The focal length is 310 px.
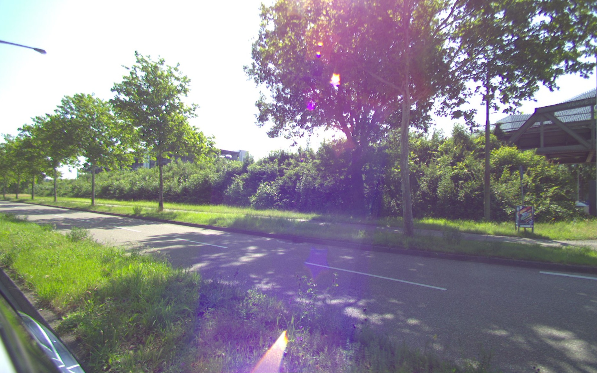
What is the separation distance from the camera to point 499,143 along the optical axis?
79.2ft

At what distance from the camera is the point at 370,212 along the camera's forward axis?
901 inches

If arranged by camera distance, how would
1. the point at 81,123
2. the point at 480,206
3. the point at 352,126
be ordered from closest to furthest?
the point at 480,206
the point at 352,126
the point at 81,123

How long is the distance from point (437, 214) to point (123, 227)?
59.0ft

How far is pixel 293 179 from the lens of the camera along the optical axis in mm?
31115

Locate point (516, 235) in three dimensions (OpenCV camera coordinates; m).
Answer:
(9.07, 1.98, 12.67)

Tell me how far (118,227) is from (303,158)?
77.9 ft

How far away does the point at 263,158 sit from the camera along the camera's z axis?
38.2 metres

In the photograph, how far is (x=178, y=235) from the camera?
40.5 feet

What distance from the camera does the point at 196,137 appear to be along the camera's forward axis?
22.2 metres

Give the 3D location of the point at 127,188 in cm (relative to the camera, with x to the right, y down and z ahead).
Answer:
(-2929, 46, 5444)

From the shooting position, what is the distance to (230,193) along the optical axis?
35.1m

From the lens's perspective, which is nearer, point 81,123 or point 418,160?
point 418,160

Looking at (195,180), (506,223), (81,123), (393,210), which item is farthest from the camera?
(195,180)

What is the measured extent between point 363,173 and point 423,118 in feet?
30.0

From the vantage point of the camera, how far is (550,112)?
2332cm

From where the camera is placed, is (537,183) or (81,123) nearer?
(537,183)

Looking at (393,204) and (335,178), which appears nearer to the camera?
(393,204)

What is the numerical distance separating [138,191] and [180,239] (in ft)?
137

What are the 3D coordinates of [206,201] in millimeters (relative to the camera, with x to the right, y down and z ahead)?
(-10087, 1819, 35976)

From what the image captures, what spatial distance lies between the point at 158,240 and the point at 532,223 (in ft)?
48.7

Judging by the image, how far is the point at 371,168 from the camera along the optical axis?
22439mm

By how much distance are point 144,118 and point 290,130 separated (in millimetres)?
10622
